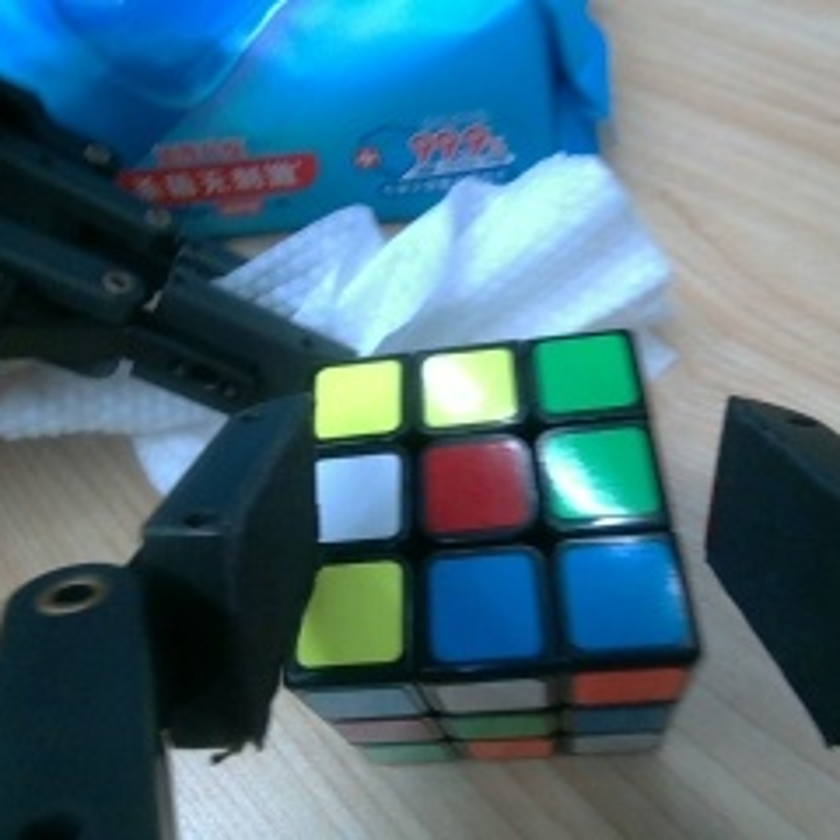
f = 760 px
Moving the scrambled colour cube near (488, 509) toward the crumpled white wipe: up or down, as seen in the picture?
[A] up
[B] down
[A] up
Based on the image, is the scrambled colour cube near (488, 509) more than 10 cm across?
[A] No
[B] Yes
[A] No
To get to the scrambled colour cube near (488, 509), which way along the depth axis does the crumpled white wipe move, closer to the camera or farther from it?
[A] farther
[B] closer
[B] closer
